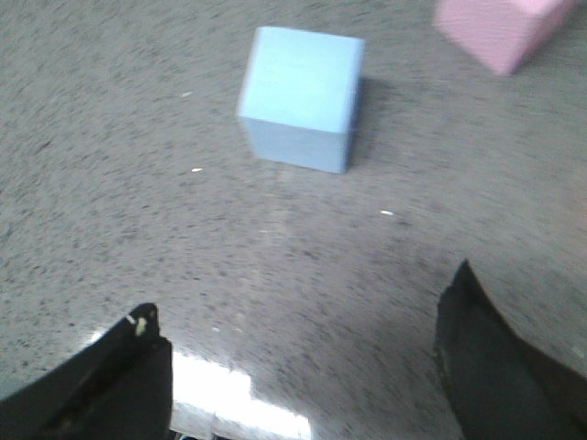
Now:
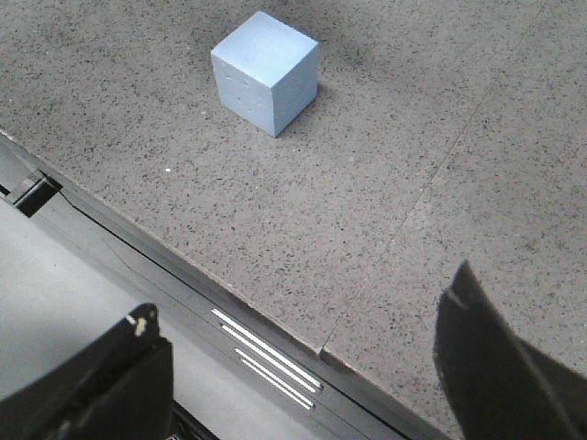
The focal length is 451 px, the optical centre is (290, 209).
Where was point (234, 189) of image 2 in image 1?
[56, 274]
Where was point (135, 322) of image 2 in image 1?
on the gripper
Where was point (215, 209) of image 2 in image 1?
[41, 309]
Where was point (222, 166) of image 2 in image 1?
[34, 249]
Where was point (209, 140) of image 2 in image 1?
[9, 221]
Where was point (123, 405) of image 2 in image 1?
on the gripper
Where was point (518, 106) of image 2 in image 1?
hidden
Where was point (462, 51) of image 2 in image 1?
out of view
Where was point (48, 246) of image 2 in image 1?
out of view
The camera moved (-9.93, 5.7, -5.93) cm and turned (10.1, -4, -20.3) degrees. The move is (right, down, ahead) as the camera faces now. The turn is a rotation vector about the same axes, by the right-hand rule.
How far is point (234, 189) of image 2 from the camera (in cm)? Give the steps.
Match in image 1: (56, 274)
Lens distortion: small
Corrected for the turn = (56, 274) rotated by (-10.1, 4, 20.3) degrees = (67, 272)
Shift in x = 67 − 234 = -167 px
Pixels from centre = 67 − 290 = -223 px
Depth = (focal length × move right − pixels from centre × move ahead) ÷ shift = (451 × (-9.93) − (-223) × (-5.93)) ÷ (-167) = (-4478.43 − 1322.39) ÷ (-167) = -5800.82 ÷ (-167) = 34.7 cm
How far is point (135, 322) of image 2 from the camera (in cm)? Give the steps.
Match in image 1: it moves with the camera, so can't triangulate
Estimated depth ≈ 10.0 cm
